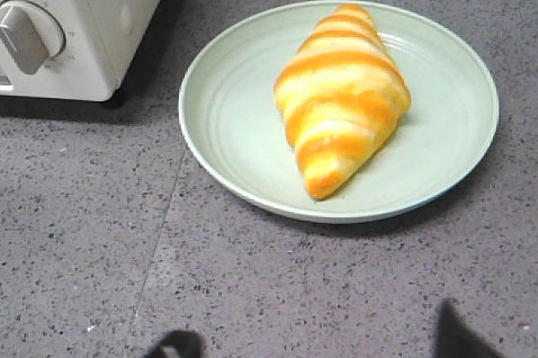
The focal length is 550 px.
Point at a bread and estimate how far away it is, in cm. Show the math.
Location: (341, 90)
Edge pixels: (293, 57), (381, 145)
Apparent size = √((381 - 293)² + (145 - 57)²) = 124 px
Physical size ≈ 7.7 cm
Distance = focal length × physical size / apparent size = 550 × 7.7 / 124 = 34.2 cm
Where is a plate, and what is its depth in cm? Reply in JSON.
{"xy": [231, 121], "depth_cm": 36.5}
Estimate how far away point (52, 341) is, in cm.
28.1
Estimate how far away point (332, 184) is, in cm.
31.5
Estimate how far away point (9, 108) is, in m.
0.38
